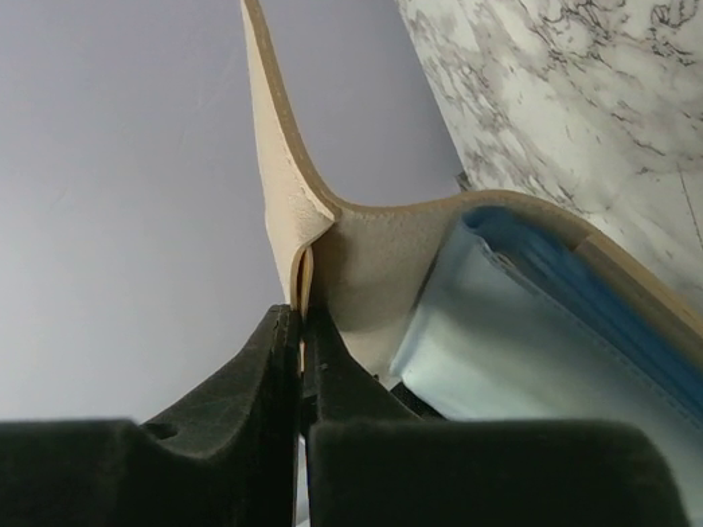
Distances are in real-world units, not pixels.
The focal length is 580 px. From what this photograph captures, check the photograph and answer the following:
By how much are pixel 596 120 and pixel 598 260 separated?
150mm

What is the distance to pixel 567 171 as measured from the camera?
0.942 ft

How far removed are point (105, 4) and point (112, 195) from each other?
0.19 metres

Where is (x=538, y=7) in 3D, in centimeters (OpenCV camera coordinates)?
(7.2, -10.0, 22.6)

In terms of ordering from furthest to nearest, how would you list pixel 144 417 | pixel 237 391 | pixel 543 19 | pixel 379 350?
pixel 144 417, pixel 543 19, pixel 379 350, pixel 237 391

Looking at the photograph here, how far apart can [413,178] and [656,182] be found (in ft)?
1.48

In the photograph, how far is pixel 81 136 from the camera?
23.16 inches

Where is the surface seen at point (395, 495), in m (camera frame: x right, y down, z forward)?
(0.002, 0.012, 0.031)

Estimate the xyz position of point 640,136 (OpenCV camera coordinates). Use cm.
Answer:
(9.7, -4.3, 19.7)

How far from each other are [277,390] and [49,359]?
0.71 m

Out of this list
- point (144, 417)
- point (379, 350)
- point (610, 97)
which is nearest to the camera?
point (379, 350)

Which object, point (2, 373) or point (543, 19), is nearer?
point (543, 19)

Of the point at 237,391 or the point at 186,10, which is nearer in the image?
the point at 237,391

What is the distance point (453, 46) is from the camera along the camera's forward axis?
387mm

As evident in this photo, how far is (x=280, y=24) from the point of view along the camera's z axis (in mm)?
564

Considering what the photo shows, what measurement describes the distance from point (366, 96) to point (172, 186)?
0.749 feet

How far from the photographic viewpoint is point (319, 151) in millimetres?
622

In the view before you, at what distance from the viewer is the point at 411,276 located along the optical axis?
0.13 metres

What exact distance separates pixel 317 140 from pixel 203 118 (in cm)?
12.1

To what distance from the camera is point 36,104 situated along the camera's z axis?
1.870 feet

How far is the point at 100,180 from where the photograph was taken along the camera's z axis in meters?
0.61

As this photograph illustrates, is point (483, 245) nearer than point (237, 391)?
No

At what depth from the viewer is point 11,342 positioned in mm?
683
